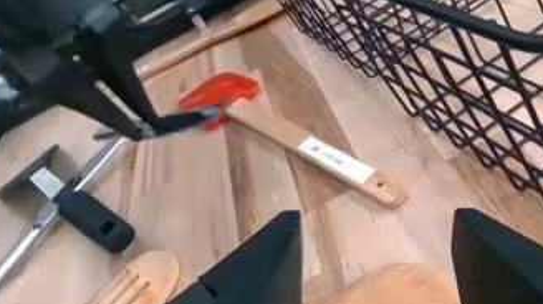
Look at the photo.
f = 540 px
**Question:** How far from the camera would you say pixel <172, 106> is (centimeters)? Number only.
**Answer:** 56

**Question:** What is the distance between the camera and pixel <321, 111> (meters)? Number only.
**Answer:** 0.41

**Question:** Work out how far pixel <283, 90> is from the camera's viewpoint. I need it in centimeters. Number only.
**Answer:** 47

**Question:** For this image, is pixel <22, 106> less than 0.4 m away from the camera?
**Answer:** No.

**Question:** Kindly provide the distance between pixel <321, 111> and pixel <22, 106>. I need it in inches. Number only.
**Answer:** 21

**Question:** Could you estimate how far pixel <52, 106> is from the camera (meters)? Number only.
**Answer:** 0.78

